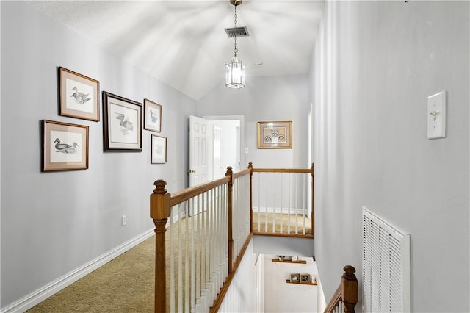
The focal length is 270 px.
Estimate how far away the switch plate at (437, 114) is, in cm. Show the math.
Opposite edges: (437, 93), (437, 138)
Actual size: about 12.9 cm
Size in the image = 138 - 93 = 45 px
Distance from the camera = focal length * actual size / size in the image = 270 * 12.9 / 45 = 77.4 cm
